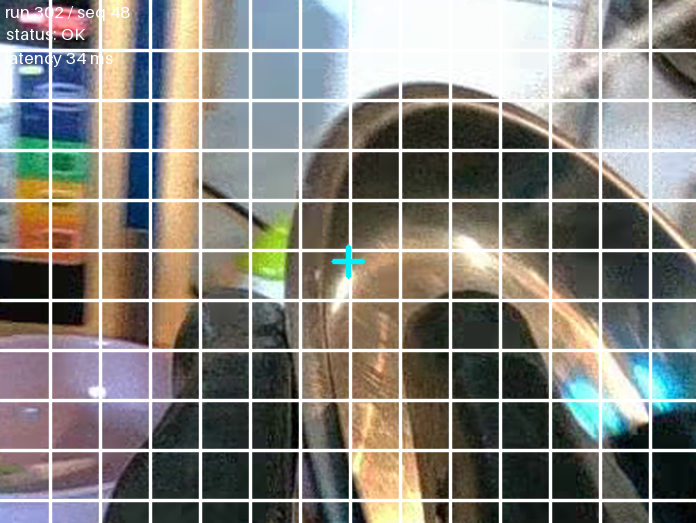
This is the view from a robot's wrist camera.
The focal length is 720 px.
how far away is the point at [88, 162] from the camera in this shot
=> 32.7 centimeters
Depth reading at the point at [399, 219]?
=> 16.8 centimeters
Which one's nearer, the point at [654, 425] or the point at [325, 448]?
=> the point at [325, 448]
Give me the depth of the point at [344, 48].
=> 50.1 centimeters
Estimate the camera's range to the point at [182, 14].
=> 32.1 centimeters
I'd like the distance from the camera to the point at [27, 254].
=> 33.1 centimeters
